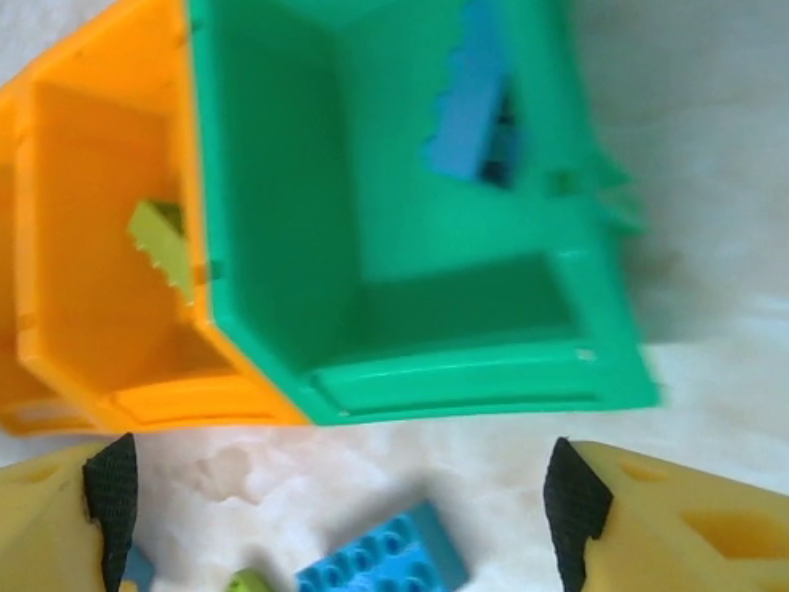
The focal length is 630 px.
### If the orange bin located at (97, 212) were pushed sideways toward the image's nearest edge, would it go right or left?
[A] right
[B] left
[B] left

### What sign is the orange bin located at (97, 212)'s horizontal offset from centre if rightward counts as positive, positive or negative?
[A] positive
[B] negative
[B] negative

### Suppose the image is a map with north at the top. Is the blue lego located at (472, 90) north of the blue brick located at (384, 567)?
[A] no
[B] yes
[B] yes

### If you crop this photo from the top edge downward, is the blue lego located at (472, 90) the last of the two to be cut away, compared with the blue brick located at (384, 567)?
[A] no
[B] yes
[A] no

